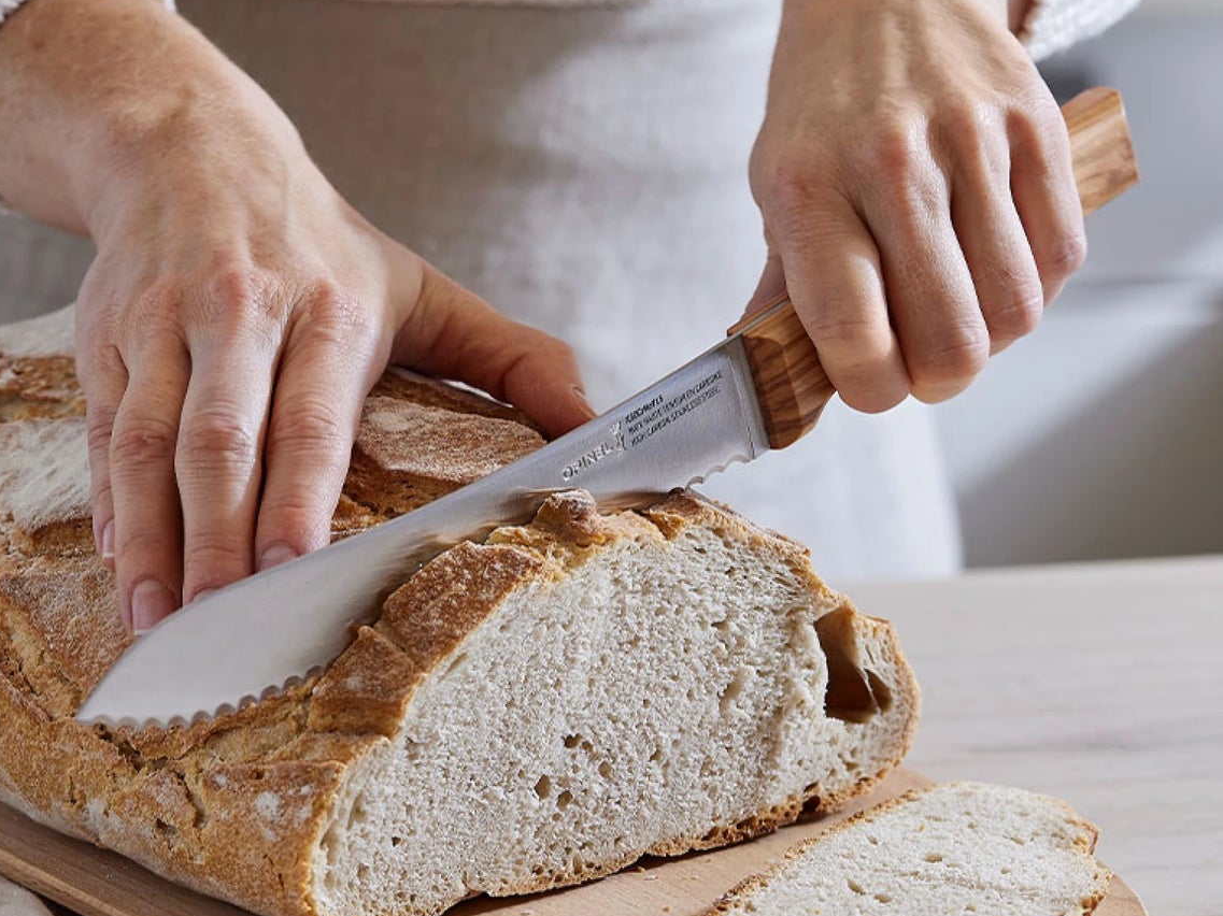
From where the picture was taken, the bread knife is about 28.6 inches away.
